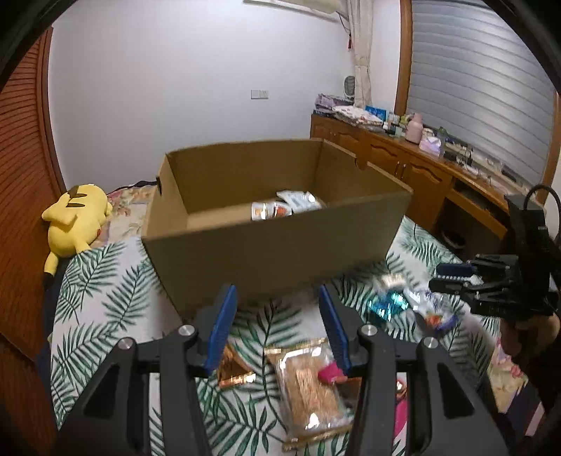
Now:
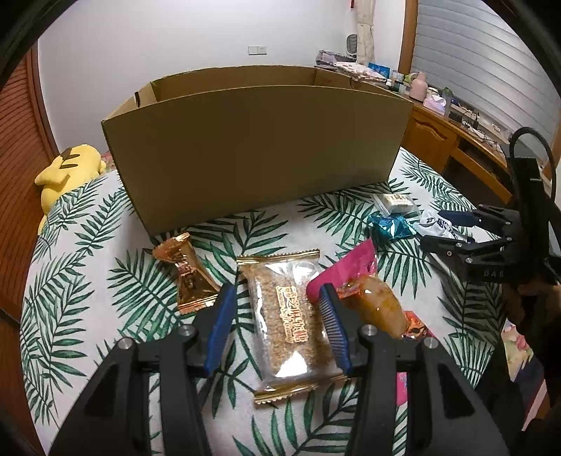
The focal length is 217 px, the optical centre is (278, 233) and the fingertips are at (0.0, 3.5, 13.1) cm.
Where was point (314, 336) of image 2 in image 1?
[324, 403]
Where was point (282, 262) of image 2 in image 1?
[299, 350]
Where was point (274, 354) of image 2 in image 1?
[296, 416]
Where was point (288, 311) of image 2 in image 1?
[305, 388]
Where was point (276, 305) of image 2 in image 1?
[296, 384]
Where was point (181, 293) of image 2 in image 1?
[221, 374]
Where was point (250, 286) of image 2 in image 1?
[275, 369]
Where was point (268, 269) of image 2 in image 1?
[289, 357]
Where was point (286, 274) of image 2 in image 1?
[303, 359]
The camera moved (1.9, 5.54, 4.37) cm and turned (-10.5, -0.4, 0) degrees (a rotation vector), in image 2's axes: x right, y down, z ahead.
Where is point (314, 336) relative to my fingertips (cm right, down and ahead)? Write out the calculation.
In image 1: (324, 403)
Lens distortion: too large to triangulate
Estimated depth ≈ 12.0 cm
Right of the camera ≈ 2.2 cm
Down from the camera ≈ 6.3 cm
From the fingertips = (right, down, depth) − fingertips = (2.2, 6.3, 12.0) − (0.0, 3.5, 13.1) = (2.2, 2.8, -1.1) cm
Would closing now pinch that exact spot? no
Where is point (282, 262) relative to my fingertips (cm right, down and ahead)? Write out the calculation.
In image 1: (299, 350)
Lens distortion: too large to triangulate
Estimated depth ≈ 16.1 cm
Right of the camera = (x − centre x) × depth / focal length = (282 − 278) × 16.1 / 217 = 0.3 cm
Down from the camera = (y − centre y) × depth / focal length = (262 − 233) × 16.1 / 217 = 2.2 cm
From the fingertips = (right, down, depth) − fingertips = (0.3, 2.2, 16.1) − (0.0, 3.5, 13.1) = (0.3, -1.3, 3.0) cm
Would closing now pinch that exact spot? no
